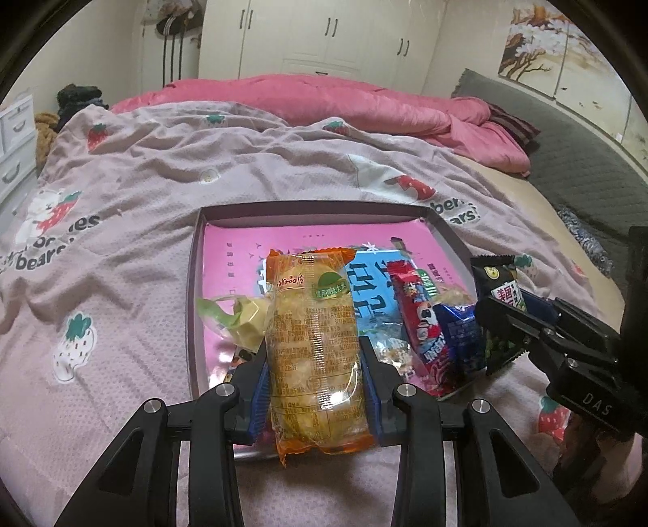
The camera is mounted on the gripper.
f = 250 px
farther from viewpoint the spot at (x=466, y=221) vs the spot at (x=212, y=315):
spot at (x=466, y=221)
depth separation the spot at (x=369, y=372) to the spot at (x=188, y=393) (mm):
51
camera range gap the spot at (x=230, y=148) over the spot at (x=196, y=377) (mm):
229
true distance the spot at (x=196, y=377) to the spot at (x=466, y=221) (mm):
409
